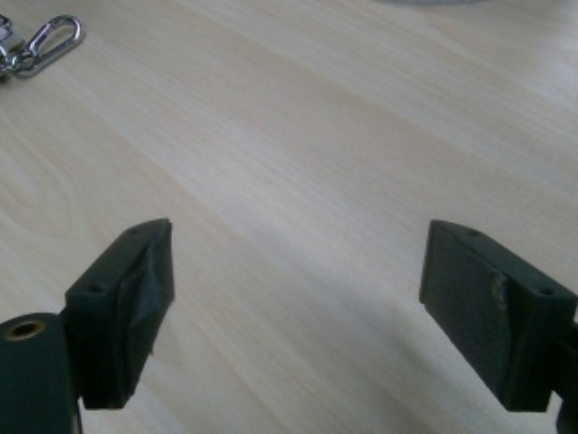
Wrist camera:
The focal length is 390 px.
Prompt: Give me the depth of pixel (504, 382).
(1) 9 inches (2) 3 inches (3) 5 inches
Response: (2)

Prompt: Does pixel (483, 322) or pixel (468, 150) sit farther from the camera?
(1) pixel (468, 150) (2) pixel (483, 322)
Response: (1)

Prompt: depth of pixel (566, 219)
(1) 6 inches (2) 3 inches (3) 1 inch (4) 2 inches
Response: (1)

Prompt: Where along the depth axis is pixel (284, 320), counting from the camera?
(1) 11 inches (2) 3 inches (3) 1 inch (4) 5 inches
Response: (4)

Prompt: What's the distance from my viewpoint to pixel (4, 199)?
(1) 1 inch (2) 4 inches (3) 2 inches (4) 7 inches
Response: (4)

